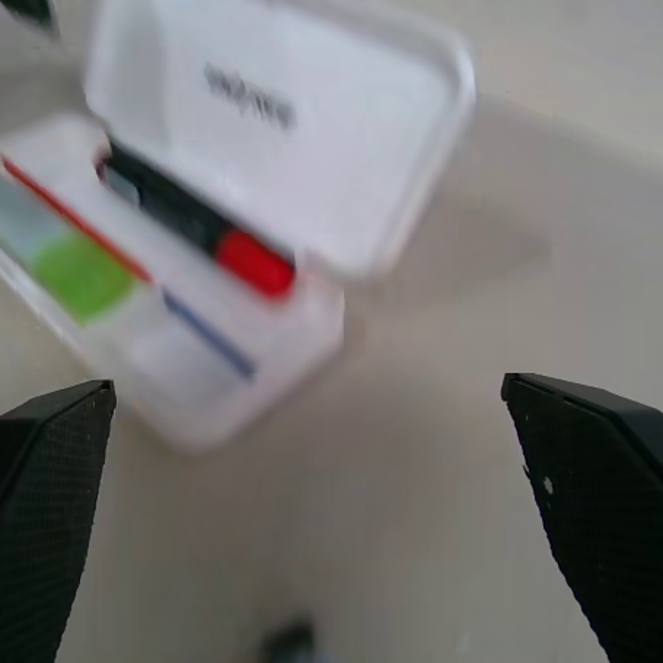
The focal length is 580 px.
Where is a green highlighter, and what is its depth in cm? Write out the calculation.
Position in the image: (70, 265)
Endpoints: (17, 262), (59, 219)
Size in pixels = √((59 - 17)² + (262 - 219)²) = 60 px
Actual size ≈ 2.8 cm
Distance = focal length × actual size / size in pixels = 580 × 2.8 / 60 = 27.1 cm
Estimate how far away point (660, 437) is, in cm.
6.9
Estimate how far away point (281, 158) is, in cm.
25.1
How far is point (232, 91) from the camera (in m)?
0.258
